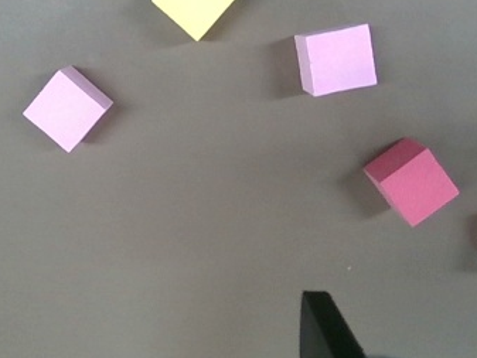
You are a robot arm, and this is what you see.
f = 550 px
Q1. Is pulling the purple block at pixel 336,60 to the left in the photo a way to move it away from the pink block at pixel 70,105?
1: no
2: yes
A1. 1

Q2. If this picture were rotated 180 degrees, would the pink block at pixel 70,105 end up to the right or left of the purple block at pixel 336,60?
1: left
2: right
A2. 2

